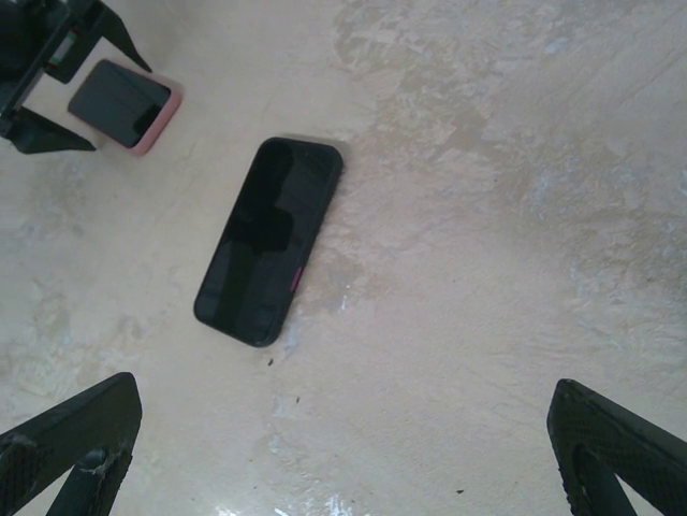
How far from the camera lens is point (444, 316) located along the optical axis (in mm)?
248

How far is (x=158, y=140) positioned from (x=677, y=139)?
396 millimetres

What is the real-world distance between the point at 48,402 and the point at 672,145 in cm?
47.9

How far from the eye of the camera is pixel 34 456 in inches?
2.47

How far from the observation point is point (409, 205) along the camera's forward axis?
278 millimetres

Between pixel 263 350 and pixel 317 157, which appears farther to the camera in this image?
pixel 317 157

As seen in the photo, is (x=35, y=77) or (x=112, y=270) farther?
(x=112, y=270)

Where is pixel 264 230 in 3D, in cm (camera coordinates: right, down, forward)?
(-5.5, -1.8, 30.7)

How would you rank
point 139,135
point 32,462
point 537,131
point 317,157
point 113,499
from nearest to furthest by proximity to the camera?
point 32,462
point 113,499
point 537,131
point 317,157
point 139,135

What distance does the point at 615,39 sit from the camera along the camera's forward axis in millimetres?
258

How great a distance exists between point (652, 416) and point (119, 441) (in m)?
0.225

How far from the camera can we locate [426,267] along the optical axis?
26.1cm

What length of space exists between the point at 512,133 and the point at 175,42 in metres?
0.356

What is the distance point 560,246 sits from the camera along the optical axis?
0.235 meters

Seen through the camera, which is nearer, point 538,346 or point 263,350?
point 538,346

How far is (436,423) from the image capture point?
0.764ft

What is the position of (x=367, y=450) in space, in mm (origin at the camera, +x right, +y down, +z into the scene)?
(15, 112, 242)

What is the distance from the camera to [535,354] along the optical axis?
8.84 inches

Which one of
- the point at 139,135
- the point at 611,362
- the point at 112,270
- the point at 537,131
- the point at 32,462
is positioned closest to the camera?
the point at 32,462

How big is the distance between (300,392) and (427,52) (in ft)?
0.839

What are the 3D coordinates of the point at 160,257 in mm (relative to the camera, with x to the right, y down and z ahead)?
(-150, 2, 350)

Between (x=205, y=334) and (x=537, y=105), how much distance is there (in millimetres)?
274

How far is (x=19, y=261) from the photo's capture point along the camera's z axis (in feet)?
1.392
